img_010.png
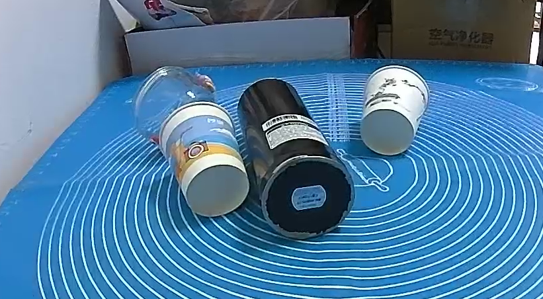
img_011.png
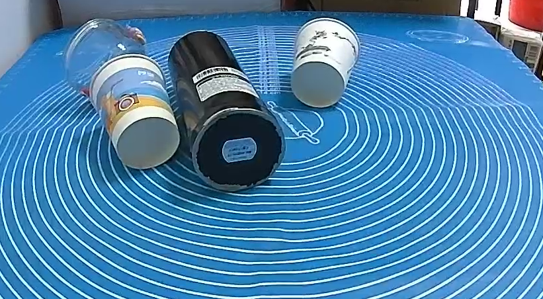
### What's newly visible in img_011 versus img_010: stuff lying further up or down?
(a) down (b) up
(a)

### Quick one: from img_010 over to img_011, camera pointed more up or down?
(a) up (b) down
(b)

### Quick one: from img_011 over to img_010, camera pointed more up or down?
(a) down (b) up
(b)

